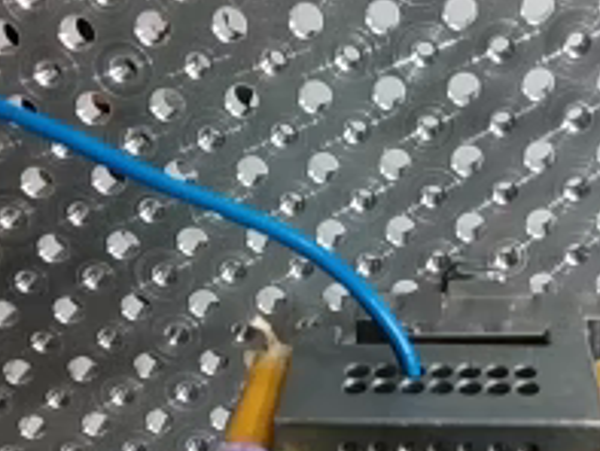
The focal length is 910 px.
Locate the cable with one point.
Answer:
[86, 144]

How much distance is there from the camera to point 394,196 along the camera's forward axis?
0.26 meters

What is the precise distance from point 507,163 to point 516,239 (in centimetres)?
2.3

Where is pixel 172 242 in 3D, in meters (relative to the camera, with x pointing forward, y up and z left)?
(0.271, -0.005, 0.036)

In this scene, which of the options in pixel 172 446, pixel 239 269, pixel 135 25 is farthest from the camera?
pixel 172 446

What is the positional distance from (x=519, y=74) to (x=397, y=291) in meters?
0.07

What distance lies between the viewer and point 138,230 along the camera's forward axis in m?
0.27

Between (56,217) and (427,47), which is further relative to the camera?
(56,217)

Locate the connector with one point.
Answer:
(443, 385)

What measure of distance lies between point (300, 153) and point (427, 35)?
48 millimetres

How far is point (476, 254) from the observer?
0.26 meters

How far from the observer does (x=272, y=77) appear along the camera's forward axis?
0.25m

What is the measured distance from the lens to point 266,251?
0.880ft

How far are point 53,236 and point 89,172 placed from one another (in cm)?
2.5

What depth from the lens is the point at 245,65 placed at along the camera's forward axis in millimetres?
249

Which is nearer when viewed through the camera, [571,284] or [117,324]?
[571,284]

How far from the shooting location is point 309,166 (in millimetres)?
257

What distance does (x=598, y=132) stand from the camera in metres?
0.24

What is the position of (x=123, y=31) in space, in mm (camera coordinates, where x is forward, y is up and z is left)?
(250, 50, 45)
